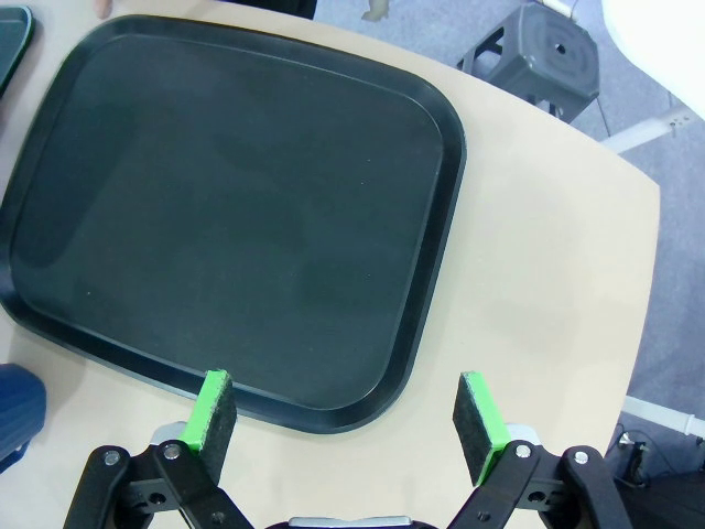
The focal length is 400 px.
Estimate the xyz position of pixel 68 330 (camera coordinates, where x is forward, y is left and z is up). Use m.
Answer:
(0.243, 0.214, -0.042)

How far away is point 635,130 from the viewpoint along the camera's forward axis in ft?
2.10

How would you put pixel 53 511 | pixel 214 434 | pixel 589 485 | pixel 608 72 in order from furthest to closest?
pixel 608 72 > pixel 53 511 > pixel 214 434 > pixel 589 485

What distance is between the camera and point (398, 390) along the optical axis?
263 millimetres

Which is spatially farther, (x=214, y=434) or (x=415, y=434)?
(x=415, y=434)

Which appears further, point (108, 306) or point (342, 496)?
point (342, 496)

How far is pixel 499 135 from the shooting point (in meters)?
0.29

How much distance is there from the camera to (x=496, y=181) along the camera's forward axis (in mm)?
291

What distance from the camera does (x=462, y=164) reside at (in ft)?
0.89

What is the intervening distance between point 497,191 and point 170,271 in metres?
0.25

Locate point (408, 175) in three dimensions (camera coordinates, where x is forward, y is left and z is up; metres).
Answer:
(0.279, -0.040, 0.070)

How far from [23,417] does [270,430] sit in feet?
0.64

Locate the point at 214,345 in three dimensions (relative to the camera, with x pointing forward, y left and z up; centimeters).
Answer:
(26.0, 9.6, -4.9)

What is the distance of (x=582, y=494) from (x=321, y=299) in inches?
8.39

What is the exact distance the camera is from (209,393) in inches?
4.55

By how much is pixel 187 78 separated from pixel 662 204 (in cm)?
169.6

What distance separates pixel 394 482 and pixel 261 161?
0.851 ft

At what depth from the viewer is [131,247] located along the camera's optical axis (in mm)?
254

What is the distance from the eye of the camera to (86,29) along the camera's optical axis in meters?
0.25

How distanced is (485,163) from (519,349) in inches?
5.85

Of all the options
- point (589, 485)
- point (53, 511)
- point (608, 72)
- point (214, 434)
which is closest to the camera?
point (589, 485)

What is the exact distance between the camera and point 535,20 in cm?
78.1
